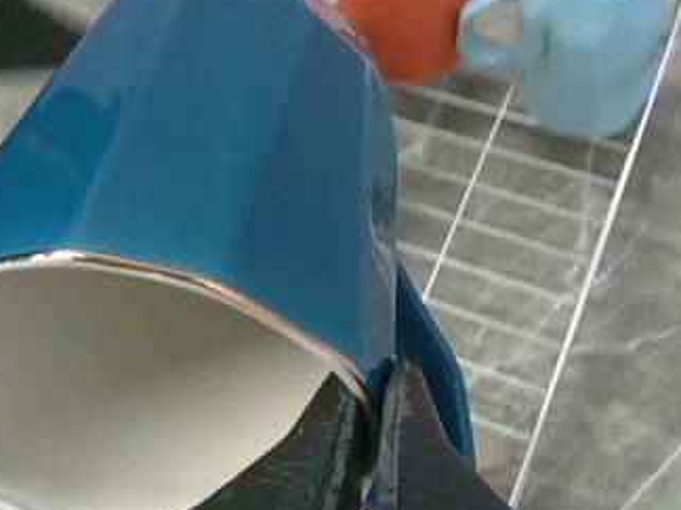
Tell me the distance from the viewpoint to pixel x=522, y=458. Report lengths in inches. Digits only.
18.0
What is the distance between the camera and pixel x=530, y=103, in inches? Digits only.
19.0
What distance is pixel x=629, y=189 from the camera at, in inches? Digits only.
20.2
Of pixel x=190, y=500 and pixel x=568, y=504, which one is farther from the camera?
pixel x=568, y=504
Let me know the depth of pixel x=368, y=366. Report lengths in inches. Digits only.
5.0
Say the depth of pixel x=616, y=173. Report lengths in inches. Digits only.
20.5
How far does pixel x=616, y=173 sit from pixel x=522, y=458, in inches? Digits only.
7.7
